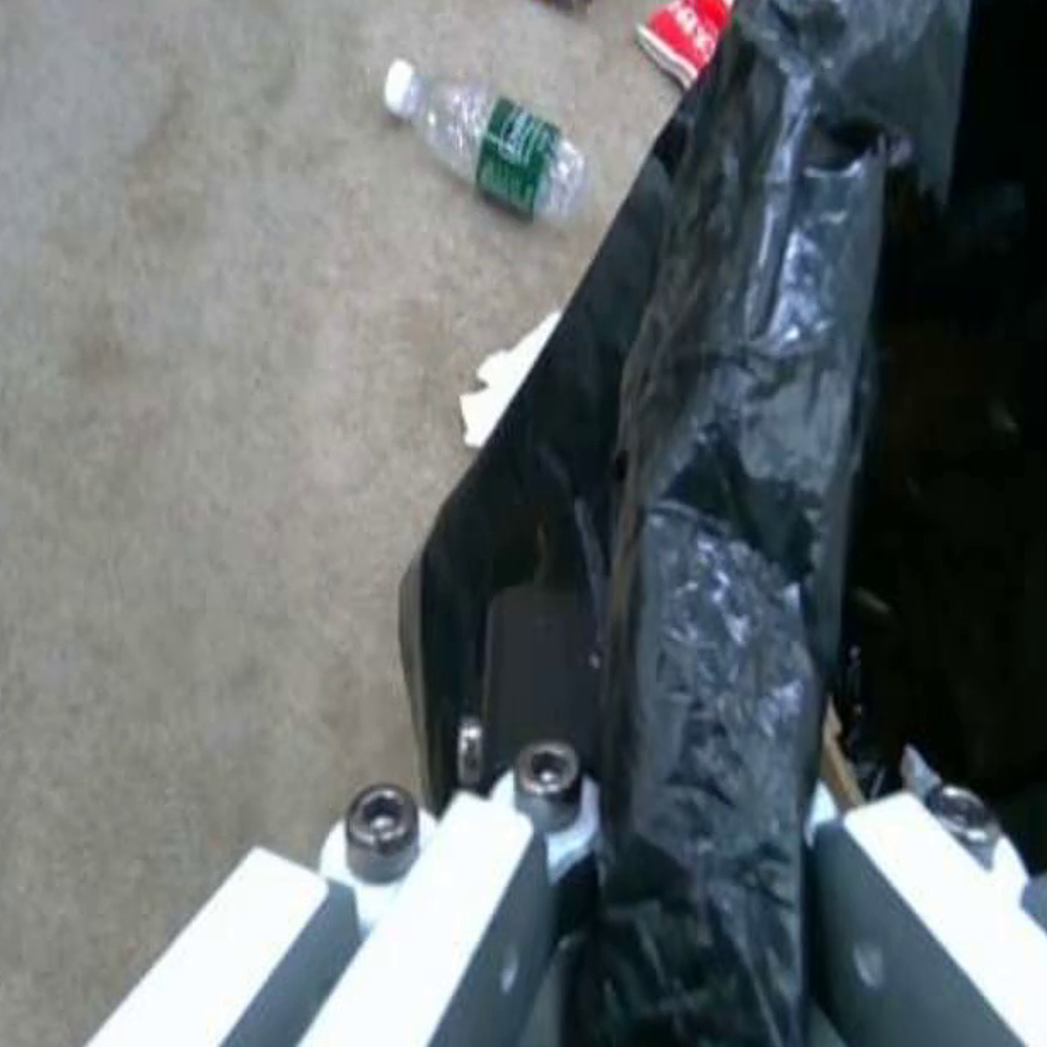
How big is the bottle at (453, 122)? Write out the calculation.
True size ≈ 17.1 cm
Opposite edges: (386, 84), (579, 193)
Apparent size = √((579 − 386)² + (193 − 84)²) = 222 px
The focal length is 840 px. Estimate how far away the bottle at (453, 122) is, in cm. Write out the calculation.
Depth = focal length × true size / apparent size = 840 × 17.1 / 222 = 64.7 cm
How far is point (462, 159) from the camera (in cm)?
68.7
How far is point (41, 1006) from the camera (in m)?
0.430
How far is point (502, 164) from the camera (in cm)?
66.6
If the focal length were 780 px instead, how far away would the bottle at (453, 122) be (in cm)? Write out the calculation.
Depth = focal length × true size / apparent size = 780 × 17.1 / 222 = 60.1 cm
